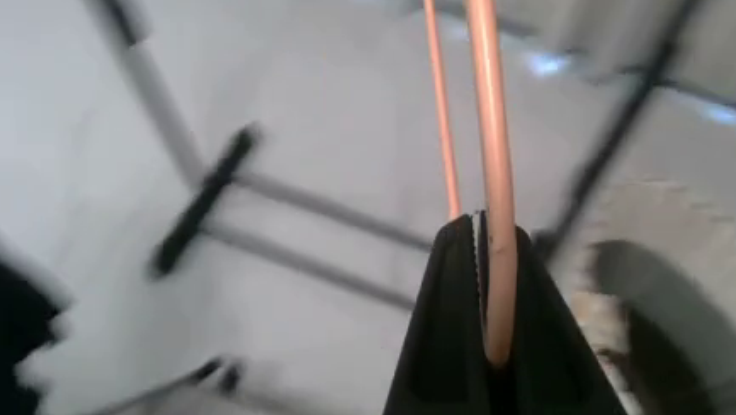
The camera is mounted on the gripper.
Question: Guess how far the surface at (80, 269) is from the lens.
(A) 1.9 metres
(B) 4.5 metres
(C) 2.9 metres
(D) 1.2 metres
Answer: (D)

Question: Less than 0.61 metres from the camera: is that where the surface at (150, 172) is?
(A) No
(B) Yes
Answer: (A)

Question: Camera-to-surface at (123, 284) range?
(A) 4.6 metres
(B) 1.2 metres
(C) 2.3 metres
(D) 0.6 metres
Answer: (B)

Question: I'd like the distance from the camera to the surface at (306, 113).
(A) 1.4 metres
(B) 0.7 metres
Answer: (A)

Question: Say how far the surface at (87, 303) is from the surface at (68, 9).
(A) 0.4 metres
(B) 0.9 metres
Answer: (B)

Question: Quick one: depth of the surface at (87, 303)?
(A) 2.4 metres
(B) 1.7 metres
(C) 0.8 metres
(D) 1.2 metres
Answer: (D)

